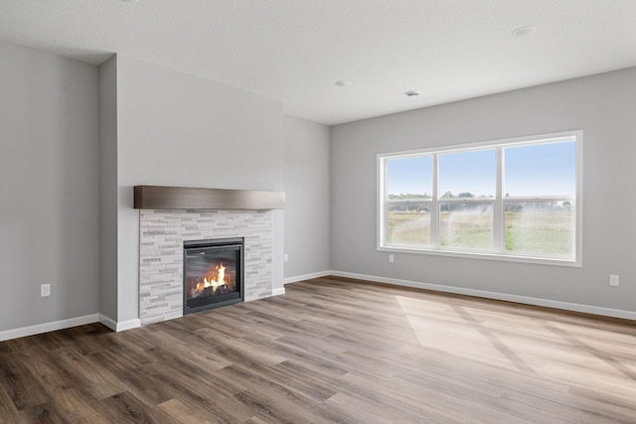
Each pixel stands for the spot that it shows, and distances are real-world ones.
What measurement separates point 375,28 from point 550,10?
1.30 meters

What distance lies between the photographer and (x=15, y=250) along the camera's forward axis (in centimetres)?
346

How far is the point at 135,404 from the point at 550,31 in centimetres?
412

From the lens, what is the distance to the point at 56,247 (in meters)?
3.68

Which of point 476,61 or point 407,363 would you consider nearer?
point 407,363

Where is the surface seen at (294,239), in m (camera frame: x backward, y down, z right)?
(-6.07, 0.44, -0.37)

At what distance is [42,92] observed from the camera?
3.62 m

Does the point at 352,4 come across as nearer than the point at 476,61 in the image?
Yes

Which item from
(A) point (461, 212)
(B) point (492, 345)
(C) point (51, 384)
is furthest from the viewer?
(A) point (461, 212)

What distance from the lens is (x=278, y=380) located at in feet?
8.42

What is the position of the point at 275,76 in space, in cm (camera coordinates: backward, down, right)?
(-430, -152, -48)

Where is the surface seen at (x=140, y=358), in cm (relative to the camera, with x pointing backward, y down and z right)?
(-294, 113, -137)

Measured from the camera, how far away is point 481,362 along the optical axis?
2857mm

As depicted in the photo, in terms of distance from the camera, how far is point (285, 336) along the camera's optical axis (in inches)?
137

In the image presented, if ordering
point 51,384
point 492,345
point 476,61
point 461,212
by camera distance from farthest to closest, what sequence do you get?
point 461,212, point 476,61, point 492,345, point 51,384

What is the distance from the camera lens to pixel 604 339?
3375mm

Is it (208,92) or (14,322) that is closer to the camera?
(14,322)

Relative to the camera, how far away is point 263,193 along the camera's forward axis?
15.9 feet

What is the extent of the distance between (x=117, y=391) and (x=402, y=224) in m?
4.54

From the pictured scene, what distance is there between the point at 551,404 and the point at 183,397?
220 centimetres

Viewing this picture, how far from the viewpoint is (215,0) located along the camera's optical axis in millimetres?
2748

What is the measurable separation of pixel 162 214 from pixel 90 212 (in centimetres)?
71

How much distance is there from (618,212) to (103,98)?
5.51m
